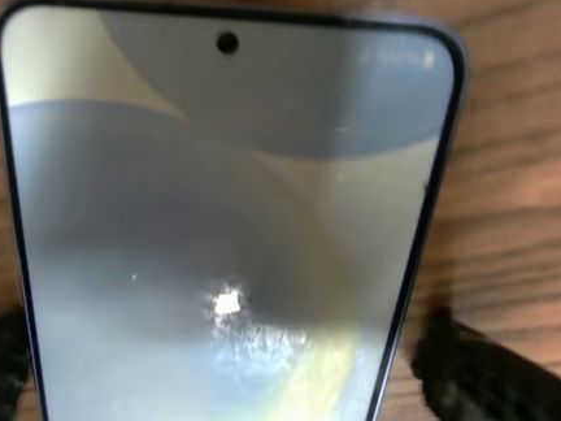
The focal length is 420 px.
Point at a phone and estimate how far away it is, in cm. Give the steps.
Pixel: (226, 134)
Endpoints: (12, 208), (431, 208)
Apparent size = 431 − 12 = 419 px
True size ≈ 7.5 cm
Distance = focal length × true size / apparent size = 420 × 7.5 / 419 = 7.5 cm
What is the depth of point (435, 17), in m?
0.070
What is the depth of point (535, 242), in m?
0.085
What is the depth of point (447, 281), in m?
0.089
